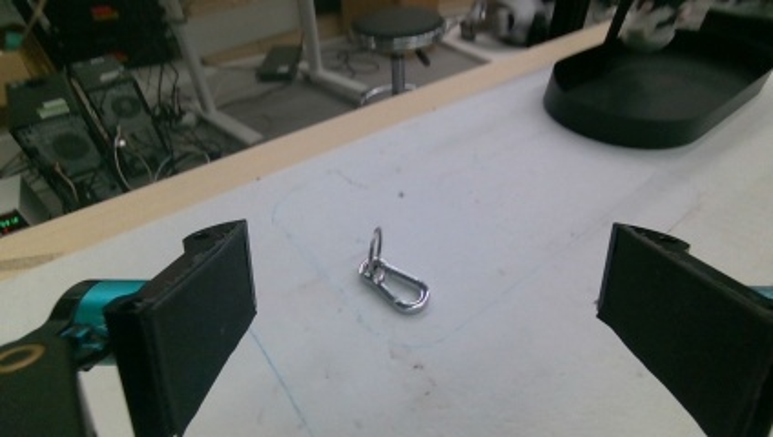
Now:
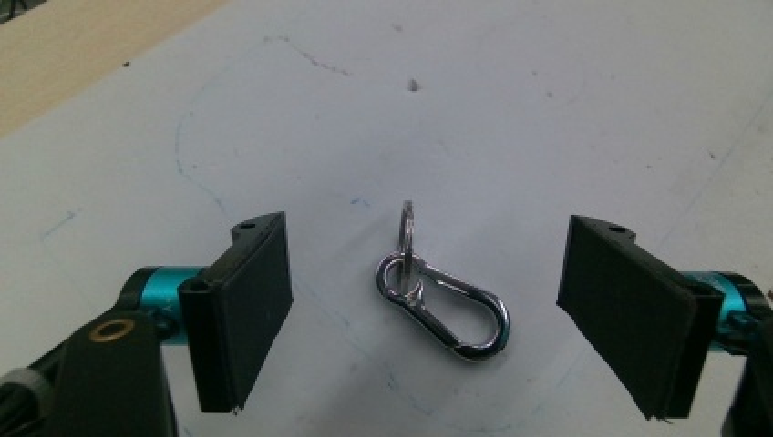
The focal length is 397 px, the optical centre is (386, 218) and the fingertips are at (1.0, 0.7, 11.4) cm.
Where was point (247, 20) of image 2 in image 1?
[320, 164]
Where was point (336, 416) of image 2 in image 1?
[326, 331]
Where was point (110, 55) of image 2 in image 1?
[251, 175]
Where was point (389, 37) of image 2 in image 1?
[392, 173]
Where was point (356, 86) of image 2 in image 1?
[370, 193]
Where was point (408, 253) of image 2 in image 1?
[377, 257]
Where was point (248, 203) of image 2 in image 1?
[303, 237]
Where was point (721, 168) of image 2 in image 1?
[576, 240]
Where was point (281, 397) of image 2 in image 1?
[299, 319]
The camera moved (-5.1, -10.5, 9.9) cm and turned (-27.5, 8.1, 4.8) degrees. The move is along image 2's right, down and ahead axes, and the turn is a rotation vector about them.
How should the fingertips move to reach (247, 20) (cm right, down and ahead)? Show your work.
In image 1: (320, 164)
Lens distortion: small
With the camera's turn undone = (320, 164) rotated by (27.5, -8.1, -4.8) degrees = (223, -59)
Disparity in y = -59 - 20 = -79 px
Pixels from centre = -59 - 218 = -277 px
Depth = (focal length × move down - pixels from centre × move ahead) / disparity = (397 × (-10.5) - (-277) × 9.9) / (-79) = (-4168.5 - (-2742.3)) / (-79) = -1426.2 / (-79) = 18.1 cm
Right of the camera = (x - centre x) × depth / focal length = (247 - 386) × 18.1 / 397 = -6.3 cm
Down from the camera = (y - centre y) × depth / focal length = (20 - 218) × 18.1 / 397 = -9.0 cm
From the fingertips = (right, down, depth) - fingertips = (-6.3, -9.0, 18.1) - (1.0, 0.7, 11.4) = (-7.3, -9.7, 6.7) cm
Would closing now pinch that exact spot? no
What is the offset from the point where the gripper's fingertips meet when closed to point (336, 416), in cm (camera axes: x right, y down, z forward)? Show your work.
In image 1: (326, 331)
Lens distortion: small
With the camera's turn undone = (326, 331) rotated by (27.5, -8.1, -4.8) degrees = (270, 144)
Disparity in y = 144 - 416 = -272 px
Pixels from centre = 144 - 218 = -74 px
Depth = (focal length × move down - pixels from centre × move ahead) / disparity = (397 × (-10.5) - (-74) × 9.9) / (-272) = (-4168.5 - (-732.6)) / (-272) = -3435.9 / (-272) = 12.6 cm
Right of the camera = (x - centre x) × depth / focal length = (336 - 386) × 12.6 / 397 = -1.6 cm
Down from the camera = (y - centre y) × depth / focal length = (416 - 218) × 12.6 / 397 = 6.3 cm
From the fingertips = (right, down, depth) - fingertips = (-1.6, 6.3, 12.6) - (1.0, 0.7, 11.4) = (-2.6, 5.6, 1.2) cm
Would closing now pinch that exact spot? no
